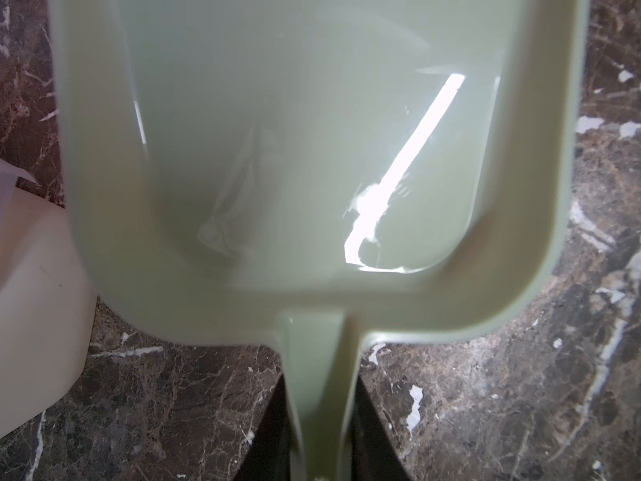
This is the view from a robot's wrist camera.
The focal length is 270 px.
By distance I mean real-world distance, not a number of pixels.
point [581, 307] to point [60, 199] straight line:
16 inches.
point [581, 307] observed depth:
6 inches.
Euclidean point [620, 119]–point [51, 430]:
21 inches.
point [591, 265] vs point [60, 199] nearer camera:
Point [591, 265].
less depth (point [620, 119] vs point [80, 287]):
Point [620, 119].
camera range to point [614, 301]:
6 inches.
point [51, 430] depth estimate:
11 inches.
